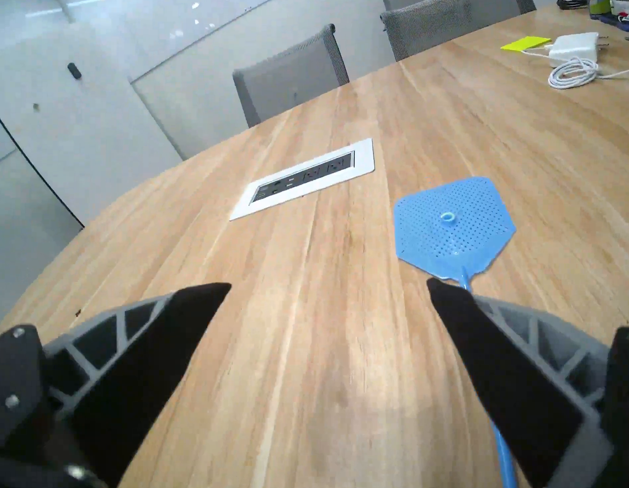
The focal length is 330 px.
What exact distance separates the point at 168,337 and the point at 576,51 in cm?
61.3

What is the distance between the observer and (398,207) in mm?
351

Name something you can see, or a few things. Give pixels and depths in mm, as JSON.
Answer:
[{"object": "blue fly swatter", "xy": [453, 230], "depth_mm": 285}]

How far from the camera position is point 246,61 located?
2.465m

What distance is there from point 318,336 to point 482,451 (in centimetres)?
14.5

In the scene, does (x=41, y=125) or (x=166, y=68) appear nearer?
(x=41, y=125)

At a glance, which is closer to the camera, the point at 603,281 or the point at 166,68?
the point at 603,281

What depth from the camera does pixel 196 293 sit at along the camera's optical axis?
0.101 m

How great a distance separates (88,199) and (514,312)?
2.516 m

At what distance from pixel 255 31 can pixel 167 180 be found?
6.500ft

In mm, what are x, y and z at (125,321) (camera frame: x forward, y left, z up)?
(80, 47, -20)

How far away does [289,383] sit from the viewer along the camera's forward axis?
251 mm

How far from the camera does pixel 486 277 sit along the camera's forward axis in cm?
23.8

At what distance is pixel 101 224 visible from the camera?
963 mm

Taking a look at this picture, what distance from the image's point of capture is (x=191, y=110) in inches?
109.34

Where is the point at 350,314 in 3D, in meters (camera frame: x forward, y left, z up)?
(0.274, -0.030, -0.059)

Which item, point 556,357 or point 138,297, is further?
point 138,297

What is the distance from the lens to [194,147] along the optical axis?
3015 millimetres
